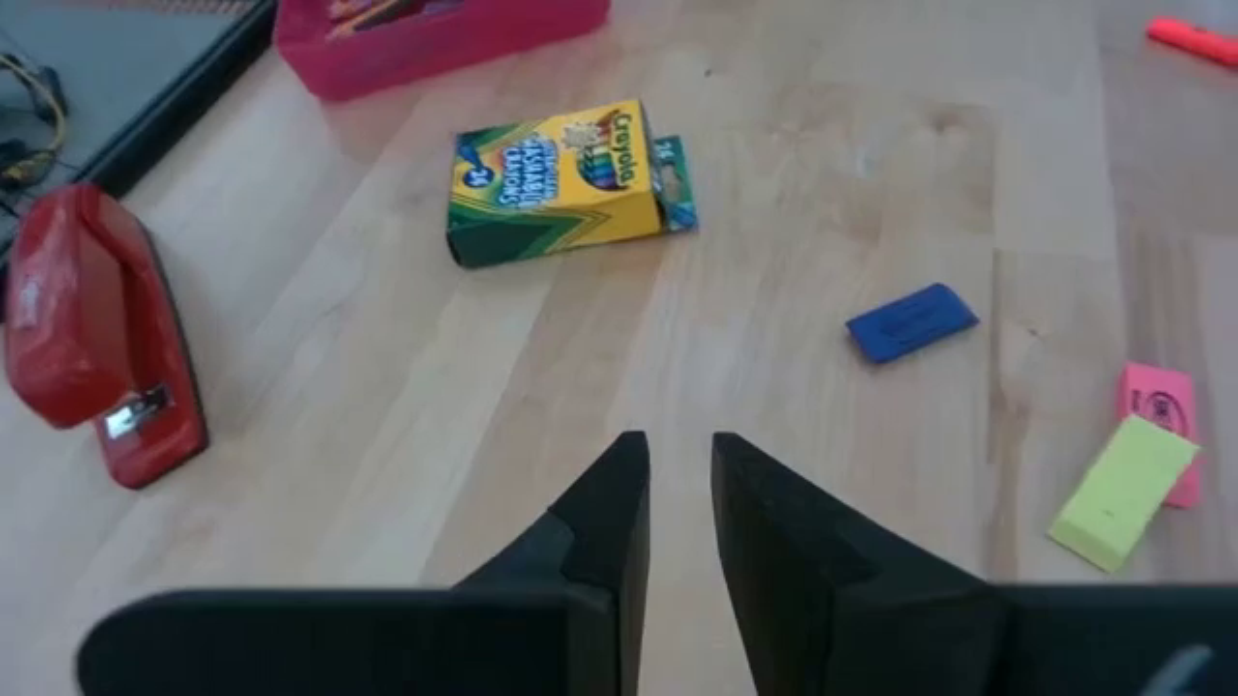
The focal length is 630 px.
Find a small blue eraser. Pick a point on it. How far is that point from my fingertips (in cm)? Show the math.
Where the fingertips would meet: pixel (682, 462), depth ≈ 11.0 cm
Small blue eraser: pixel (931, 316), depth ≈ 24.6 cm
Forward = object depth - fingertip depth = 24.6 - 11.0 = 13.6 cm
Right of the fingertips ≈ 11.1 cm
Down from the fingertips ≈ -3.4 cm
Straight-line distance = √(forward² + right² + down²) = √(13.6² + 11.1² + (-3.4)²) = 17.9 cm
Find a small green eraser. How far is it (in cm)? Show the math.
Pixel: (1146, 457)
Opposite edges: (1080, 554), (1164, 429)
Size in pixels = √((1164 - 1080)² + (554 - 429)²) = 151 px
True size ≈ 4.9 cm
Depth = focal length · true size / size in pixels = 630 · 4.9 / 151 = 20.4 cm
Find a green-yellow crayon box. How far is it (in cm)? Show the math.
Pixel: (569, 182)
Opposite edges: (448, 203), (684, 159)
Size in pixels = √((684 - 448)² + (203 - 159)²) = 240 px
True size ≈ 12.0 cm
Depth = focal length · true size / size in pixels = 630 · 12.0 / 240 = 31.5 cm
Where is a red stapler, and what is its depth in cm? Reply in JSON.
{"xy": [97, 350], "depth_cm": 24.4}
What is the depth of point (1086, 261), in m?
0.255
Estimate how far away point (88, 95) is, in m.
2.160
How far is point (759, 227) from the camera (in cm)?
29.2
